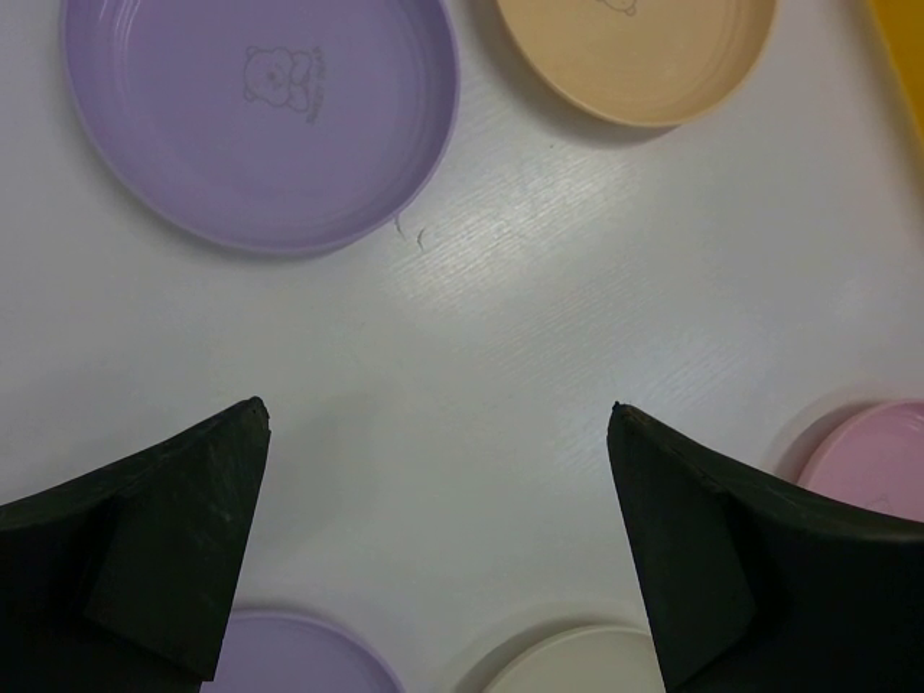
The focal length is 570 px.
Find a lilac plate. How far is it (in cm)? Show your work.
Position in the image: (277, 126)
Endpoints: (85, 127), (451, 127)
Apparent span = 451 - 85 = 366 px
True span: about 18.7 cm
Depth = focal length * true span / apparent span = 570 * 18.7 / 366 = 29.1 cm
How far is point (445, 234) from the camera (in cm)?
34.6
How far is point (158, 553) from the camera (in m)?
0.093
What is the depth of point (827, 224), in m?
0.414
